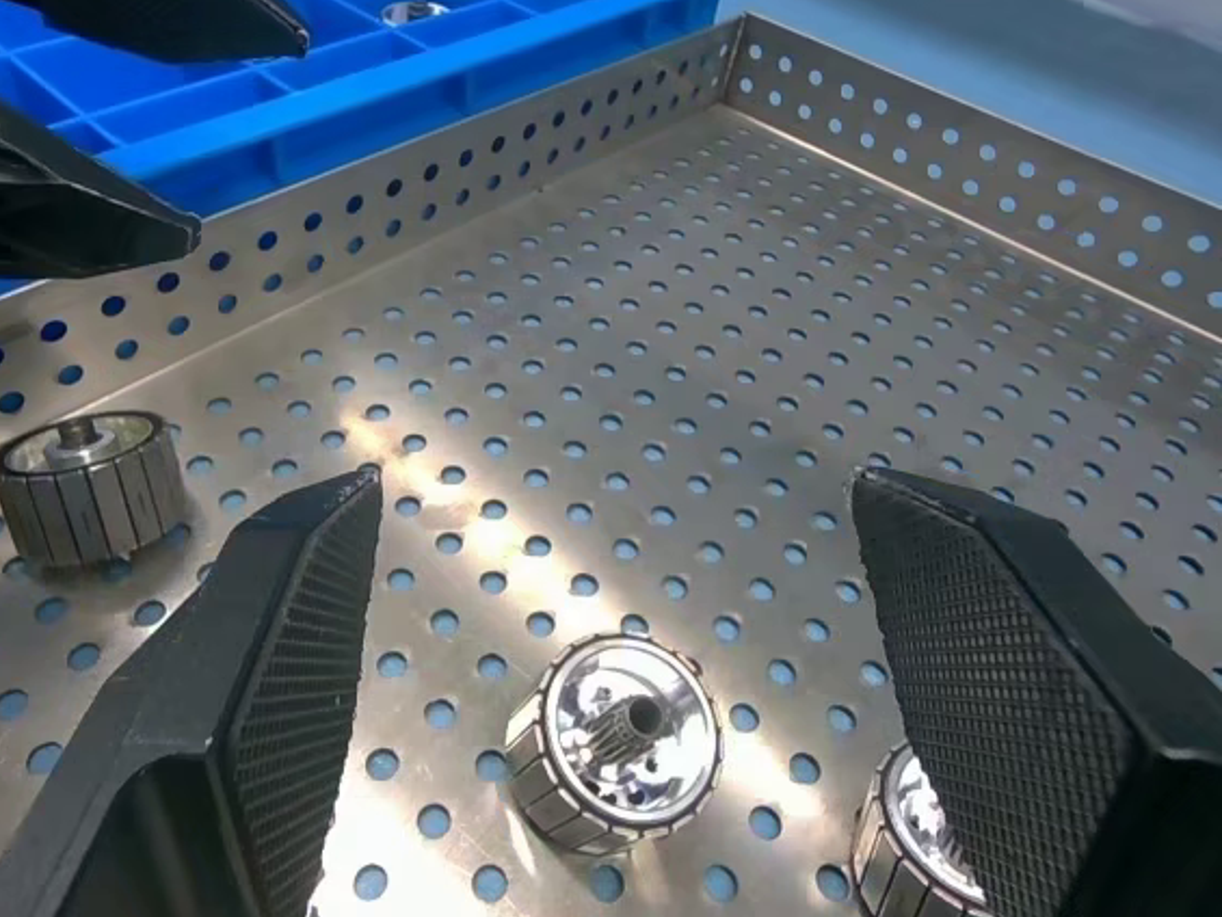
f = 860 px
Operator: I'm curious how wide the roller is.
Robot: 4.6 centimetres
Operator: What's the range from the camera to the roller?
Robot: 16.1 centimetres
